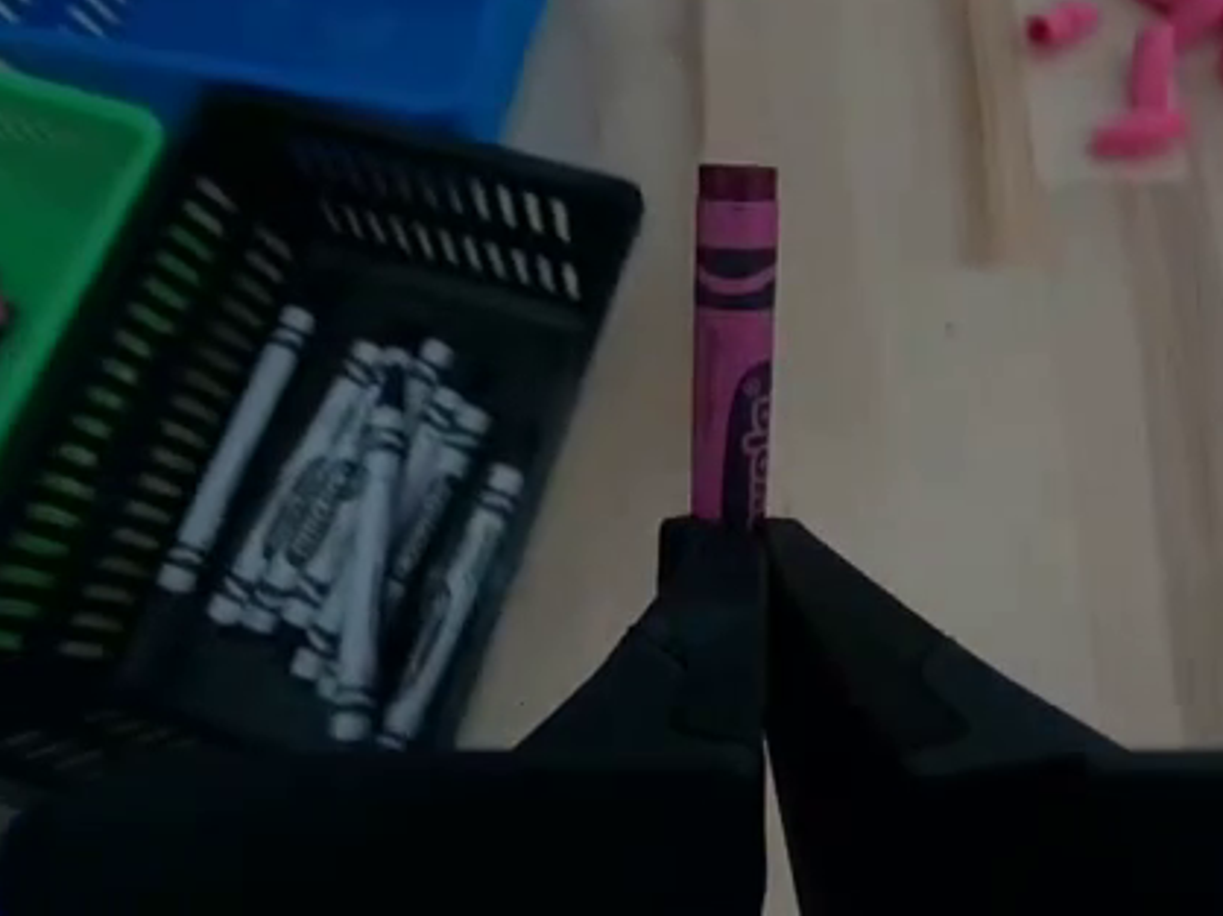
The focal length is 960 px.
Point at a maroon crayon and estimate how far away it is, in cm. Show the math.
Pixel: (735, 346)
Edges: (729, 522), (738, 165)
Span in pixels = √((738 − 729)² + (522 − 165)²) = 357 px
Real span ≈ 3.8 cm
Distance from the camera = focal length × real span ÷ span in pixels = 960 × 3.8 ÷ 357 = 10.2 cm
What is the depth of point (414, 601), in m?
0.229
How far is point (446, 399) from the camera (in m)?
0.241
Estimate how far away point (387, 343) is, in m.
0.251
